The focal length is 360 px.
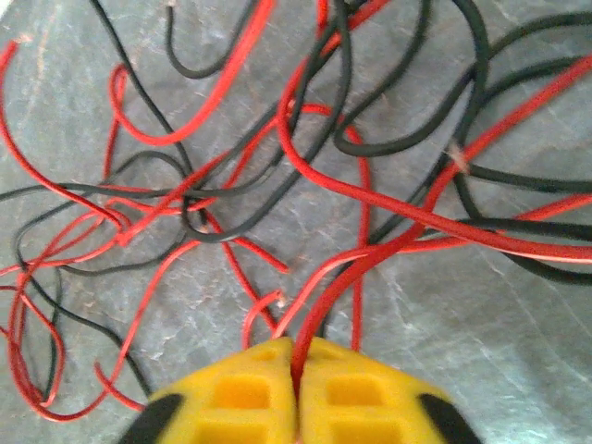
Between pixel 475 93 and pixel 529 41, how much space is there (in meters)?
0.022

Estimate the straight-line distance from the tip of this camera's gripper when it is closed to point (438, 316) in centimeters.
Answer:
5.2

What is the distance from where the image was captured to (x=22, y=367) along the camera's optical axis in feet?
0.916

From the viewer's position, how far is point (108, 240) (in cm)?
21.8

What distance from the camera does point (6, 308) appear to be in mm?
310

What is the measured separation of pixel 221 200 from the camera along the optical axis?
0.556 ft

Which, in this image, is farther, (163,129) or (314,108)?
(163,129)

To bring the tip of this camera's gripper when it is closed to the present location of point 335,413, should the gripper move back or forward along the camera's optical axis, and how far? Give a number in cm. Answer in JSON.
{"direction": "back", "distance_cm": 3.5}

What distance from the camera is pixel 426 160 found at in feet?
0.392

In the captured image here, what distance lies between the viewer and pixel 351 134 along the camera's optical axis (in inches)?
5.19

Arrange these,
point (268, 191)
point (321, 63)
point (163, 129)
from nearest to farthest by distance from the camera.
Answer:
point (321, 63)
point (268, 191)
point (163, 129)

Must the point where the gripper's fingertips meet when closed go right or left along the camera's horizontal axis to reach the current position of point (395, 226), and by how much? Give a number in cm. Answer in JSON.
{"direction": "right", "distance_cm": 3.3}

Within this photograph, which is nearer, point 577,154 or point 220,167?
point 577,154

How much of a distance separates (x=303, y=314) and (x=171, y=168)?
0.338 feet

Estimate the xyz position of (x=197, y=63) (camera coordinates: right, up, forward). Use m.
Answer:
(-0.050, 0.076, 0.176)

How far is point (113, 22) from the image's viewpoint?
0.210 metres

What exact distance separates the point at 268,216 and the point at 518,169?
0.093 m

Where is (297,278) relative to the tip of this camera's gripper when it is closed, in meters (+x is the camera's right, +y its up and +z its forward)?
(-0.001, 0.011, 0.055)

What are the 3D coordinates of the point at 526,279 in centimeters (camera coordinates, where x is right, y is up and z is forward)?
(6.6, -1.8, 10.5)

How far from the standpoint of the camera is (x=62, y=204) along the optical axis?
240 millimetres

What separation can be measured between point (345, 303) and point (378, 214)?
0.119ft

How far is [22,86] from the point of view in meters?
0.281

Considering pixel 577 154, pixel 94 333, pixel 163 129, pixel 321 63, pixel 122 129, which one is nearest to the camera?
pixel 577 154

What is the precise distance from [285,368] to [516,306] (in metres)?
0.076

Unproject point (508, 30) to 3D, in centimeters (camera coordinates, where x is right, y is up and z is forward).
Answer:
(6.2, 5.6, 10.6)

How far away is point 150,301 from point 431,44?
183 mm

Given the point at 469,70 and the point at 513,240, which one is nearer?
the point at 513,240
